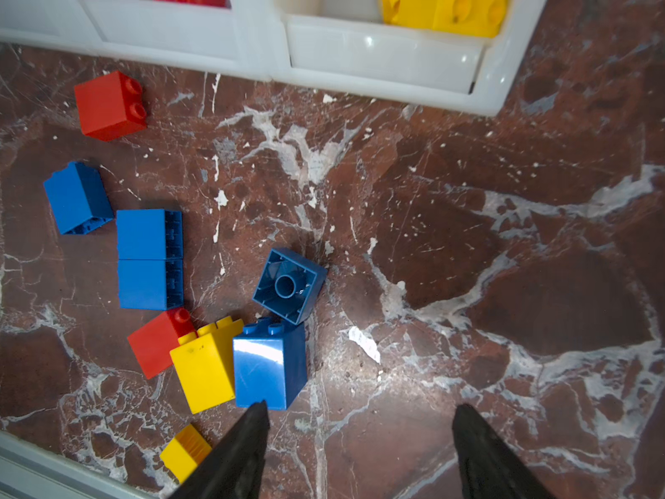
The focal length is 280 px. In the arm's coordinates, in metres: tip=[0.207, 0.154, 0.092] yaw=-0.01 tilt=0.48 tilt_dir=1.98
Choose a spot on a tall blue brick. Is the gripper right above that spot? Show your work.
Tall blue brick: pixel (270, 375)
Spot straight below the gripper: (383, 333)
Error right in the picture ~ -0.060 m
Error up in the picture ~ -0.016 m
Picture right, in the arm's axes = (cos(yaw), sin(yaw)) = (cos(-0.01), sin(-0.01)) = (1.000, -0.010)
Picture up, in the arm's axes = (-sin(yaw), cos(yaw)) = (0.010, 1.000)
Move = error right * picture right + error up * picture up = -0.060 * (1.000, -0.010) + (-0.016) * (0.010, 1.000) = (-0.060, -0.015) m
Goal = tip + move = (0.207, 0.154) + (-0.060, -0.015) = (0.147, 0.139) m
Length of the move = sqrt((-0.060)**2 + (-0.015)**2) = 0.062 m
Lined up (within 0.02 m)? 0.062 >= 0.02, so no
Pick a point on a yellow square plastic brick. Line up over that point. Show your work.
Yellow square plastic brick: pixel (203, 354)
Spot straight below the gripper: (383, 333)
Error right in the picture ~ -0.102 m
Error up in the picture ~ -0.007 m
Picture right, in the arm's axes = (cos(yaw), sin(yaw)) = (cos(-0.01), sin(-0.01)) = (1.000, -0.010)
Picture up, in the arm's axes = (-sin(yaw), cos(yaw)) = (0.010, 1.000)
Move = error right * picture right + error up * picture up = -0.102 * (1.000, -0.010) + (-0.007) * (0.010, 1.000) = (-0.102, -0.006) m
Goal = tip + move = (0.207, 0.154) + (-0.102, -0.006) = (0.105, 0.148) m
Length of the move = sqrt((-0.102)**2 + (-0.006)**2) = 0.102 m
Already lined up (within 0.02 m)? 0.102 >= 0.02, so no
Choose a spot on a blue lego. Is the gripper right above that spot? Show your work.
Blue lego: pixel (74, 190)
Spot straight below the gripper: (383, 333)
Error right in the picture ~ -0.216 m
Error up in the picture ~ 0.090 m
Picture right, in the arm's axes = (cos(yaw), sin(yaw)) = (cos(-0.01), sin(-0.01)) = (1.000, -0.010)
Picture up, in the arm's axes = (-sin(yaw), cos(yaw)) = (0.010, 1.000)
Move = error right * picture right + error up * picture up = -0.216 * (1.000, -0.010) + 0.090 * (0.010, 1.000) = (-0.215, 0.092) m
Goal = tip + move = (0.207, 0.154) + (-0.215, 0.092) = (-0.008, 0.246) m
Length of the move = sqrt((-0.215)**2 + 0.092**2) = 0.234 m
Lined up (within 0.02 m)? 0.234 >= 0.02, so no
